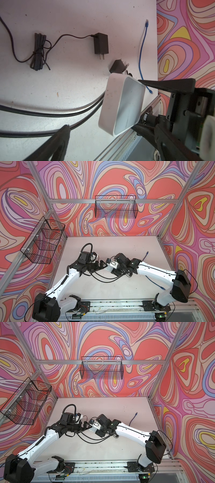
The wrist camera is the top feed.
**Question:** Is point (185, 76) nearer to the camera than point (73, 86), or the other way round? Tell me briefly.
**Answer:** The nearer one is point (73, 86).

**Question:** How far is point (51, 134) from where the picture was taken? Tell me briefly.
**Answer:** Around 19.6cm.

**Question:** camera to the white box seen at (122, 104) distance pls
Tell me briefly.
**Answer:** The camera is 10.4cm from the white box seen at (122, 104).

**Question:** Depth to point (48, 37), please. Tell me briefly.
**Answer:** Roughly 18.4cm from the viewpoint.

